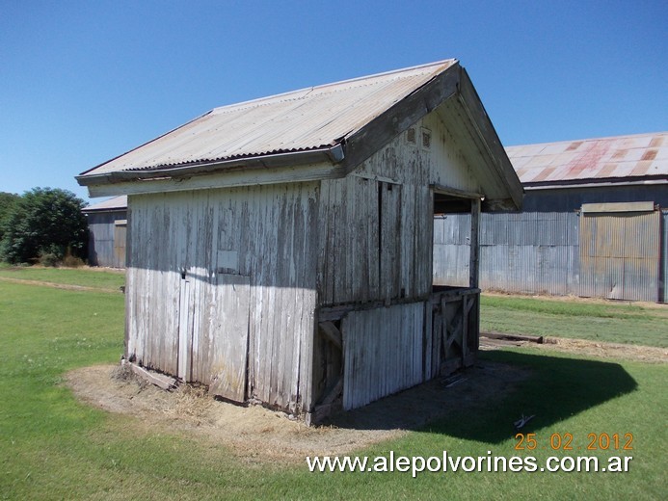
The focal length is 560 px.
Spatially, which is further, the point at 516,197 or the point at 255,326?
the point at 516,197

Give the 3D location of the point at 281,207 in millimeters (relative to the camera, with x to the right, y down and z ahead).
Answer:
(-657, -541, 7035)

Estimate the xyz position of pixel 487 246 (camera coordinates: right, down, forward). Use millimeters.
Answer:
(7044, -199, 25625)

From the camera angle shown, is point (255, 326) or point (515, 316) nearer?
point (255, 326)

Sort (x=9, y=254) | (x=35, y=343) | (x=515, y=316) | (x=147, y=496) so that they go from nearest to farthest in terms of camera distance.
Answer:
(x=147, y=496), (x=35, y=343), (x=515, y=316), (x=9, y=254)

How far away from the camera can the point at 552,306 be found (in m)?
20.0

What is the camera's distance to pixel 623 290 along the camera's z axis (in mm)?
22031

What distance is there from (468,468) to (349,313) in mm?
2438

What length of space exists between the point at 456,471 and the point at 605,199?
19782mm

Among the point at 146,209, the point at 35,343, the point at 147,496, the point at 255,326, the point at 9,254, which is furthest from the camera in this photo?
the point at 9,254

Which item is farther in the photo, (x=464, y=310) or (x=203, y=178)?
(x=464, y=310)

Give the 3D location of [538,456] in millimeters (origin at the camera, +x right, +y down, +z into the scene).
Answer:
(2176, 2192, 5938)

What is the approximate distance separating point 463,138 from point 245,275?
4.43 m

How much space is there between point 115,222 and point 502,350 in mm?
32734

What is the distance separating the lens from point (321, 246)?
6.75 m

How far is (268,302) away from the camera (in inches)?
283

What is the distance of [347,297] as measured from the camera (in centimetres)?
726

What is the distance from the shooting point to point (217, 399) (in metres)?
7.75

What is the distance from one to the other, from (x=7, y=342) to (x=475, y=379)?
9924 mm

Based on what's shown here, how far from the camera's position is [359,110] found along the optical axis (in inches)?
295

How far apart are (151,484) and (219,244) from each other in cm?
352

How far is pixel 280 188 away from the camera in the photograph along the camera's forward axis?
7.04 meters

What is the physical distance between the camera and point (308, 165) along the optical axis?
6.21 meters
